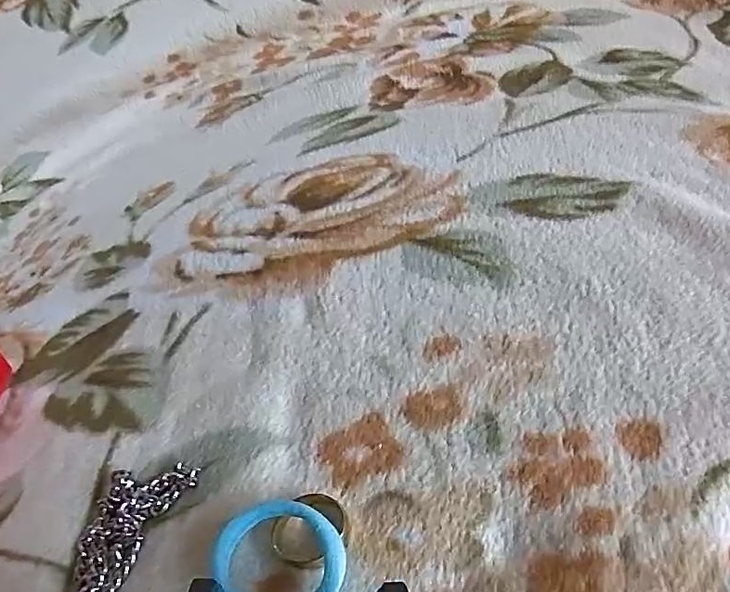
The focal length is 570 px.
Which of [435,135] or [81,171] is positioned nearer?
[435,135]

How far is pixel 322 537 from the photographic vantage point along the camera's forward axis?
0.464ft

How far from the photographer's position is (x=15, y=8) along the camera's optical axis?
41.6cm

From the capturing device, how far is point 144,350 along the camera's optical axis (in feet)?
0.815

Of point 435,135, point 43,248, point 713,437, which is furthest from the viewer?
point 43,248

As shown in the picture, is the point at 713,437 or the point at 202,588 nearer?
the point at 202,588

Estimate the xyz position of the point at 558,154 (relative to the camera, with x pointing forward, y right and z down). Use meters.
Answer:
(0.271, 0.096, -0.075)

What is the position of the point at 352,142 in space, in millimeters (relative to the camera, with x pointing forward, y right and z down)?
(334, -5, -93)

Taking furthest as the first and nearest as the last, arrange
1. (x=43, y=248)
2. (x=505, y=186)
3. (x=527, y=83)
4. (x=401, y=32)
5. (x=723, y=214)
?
(x=401, y=32) → (x=43, y=248) → (x=527, y=83) → (x=505, y=186) → (x=723, y=214)

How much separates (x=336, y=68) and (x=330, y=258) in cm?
24.1

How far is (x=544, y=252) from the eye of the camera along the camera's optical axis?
21.3cm

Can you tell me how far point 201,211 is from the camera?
1.059 ft

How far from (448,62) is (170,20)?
9.28 inches

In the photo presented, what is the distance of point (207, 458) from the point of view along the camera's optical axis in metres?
0.185

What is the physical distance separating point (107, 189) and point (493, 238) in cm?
31.3

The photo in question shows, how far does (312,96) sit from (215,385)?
265 millimetres

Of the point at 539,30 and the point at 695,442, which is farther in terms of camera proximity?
the point at 539,30

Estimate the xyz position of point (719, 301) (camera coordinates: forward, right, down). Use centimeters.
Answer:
(17.2, 12.3, -0.6)

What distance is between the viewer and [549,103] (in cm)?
32.1

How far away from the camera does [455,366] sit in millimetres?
183

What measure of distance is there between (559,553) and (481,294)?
0.101 m

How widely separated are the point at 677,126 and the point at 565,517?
0.242 meters

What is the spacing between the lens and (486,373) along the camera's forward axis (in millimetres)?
177
